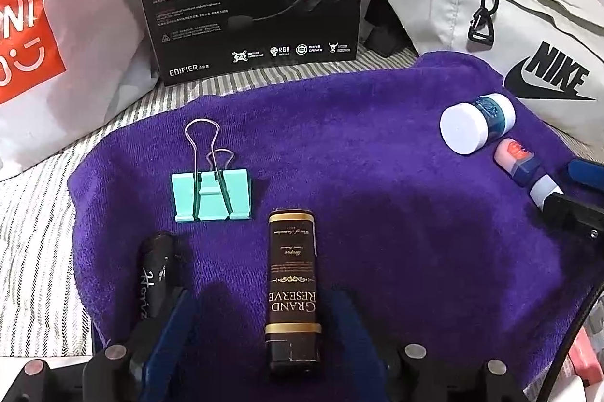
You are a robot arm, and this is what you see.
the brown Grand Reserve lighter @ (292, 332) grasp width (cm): 2.0
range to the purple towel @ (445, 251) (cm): 13.6
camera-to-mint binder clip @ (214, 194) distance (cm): 15.3
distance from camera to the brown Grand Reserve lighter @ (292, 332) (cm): 11.2
